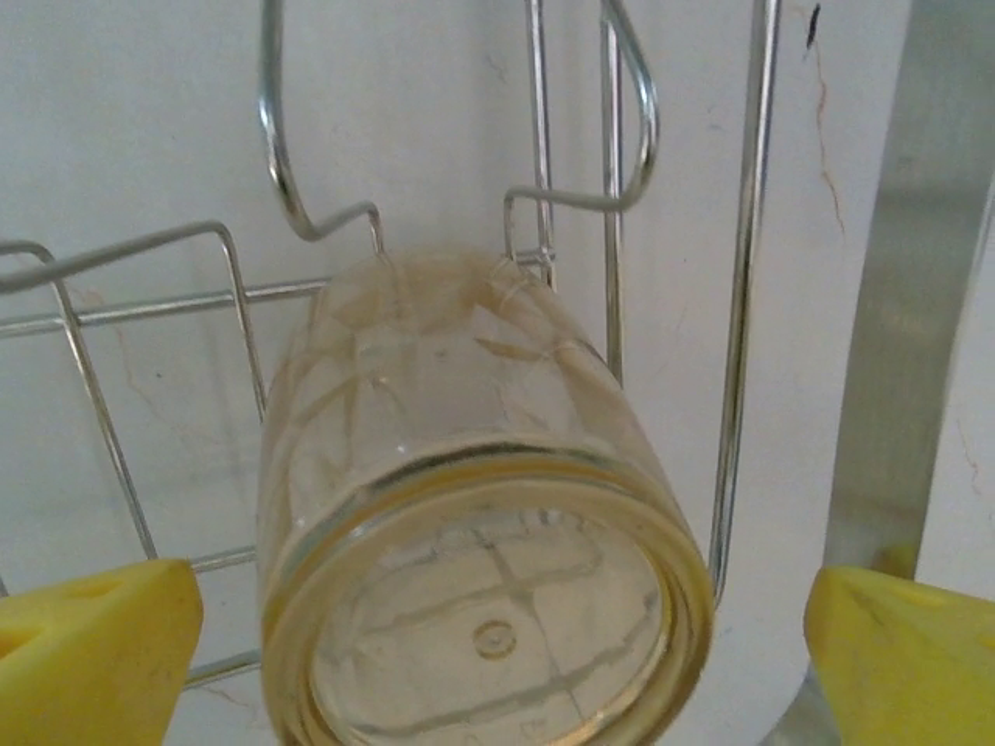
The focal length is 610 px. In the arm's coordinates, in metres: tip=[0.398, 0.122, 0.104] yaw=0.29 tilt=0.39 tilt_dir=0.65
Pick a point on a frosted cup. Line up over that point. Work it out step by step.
Frosted cup: at (509, 482)
Spot straight below the gripper: (503, 591)
Gap right in the picture ≈ -0.007 m
Gap up in the picture ≈ 0.030 m
Picture right, in the arm's axes = (cos(yaw), sin(yaw)) = (cos(0.29), sin(0.29)) = (0.958, 0.286)
Picture up, in the arm's axes = (-sin(yaw), cos(yaw)) = (-0.286, 0.958)
Move = gap right × picture right + gap up × picture up = -0.007 × (0.958, 0.286) + 0.030 × (-0.286, 0.958) = (-0.015, 0.027) m
Goal = tip + move = (0.398, 0.122) + (-0.015, 0.027) = (0.383, 0.149) m
Length of the move = √((-0.015)² + 0.027²) = 0.031 m
Already lined up (within 0.02 m)? 0.031 ≥ 0.02, so no
